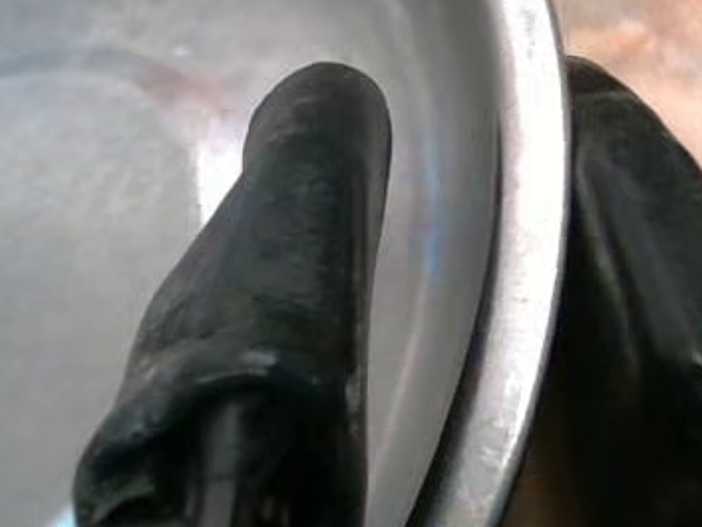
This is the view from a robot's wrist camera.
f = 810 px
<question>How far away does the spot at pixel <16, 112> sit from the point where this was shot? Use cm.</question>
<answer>15</answer>
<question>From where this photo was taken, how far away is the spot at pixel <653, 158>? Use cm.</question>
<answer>7</answer>
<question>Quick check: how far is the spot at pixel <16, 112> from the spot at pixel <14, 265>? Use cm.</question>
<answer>4</answer>
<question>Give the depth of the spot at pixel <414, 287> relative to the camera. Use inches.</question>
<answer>4</answer>
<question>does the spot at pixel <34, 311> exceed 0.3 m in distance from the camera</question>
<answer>No.</answer>
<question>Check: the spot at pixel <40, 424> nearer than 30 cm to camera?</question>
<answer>Yes.</answer>
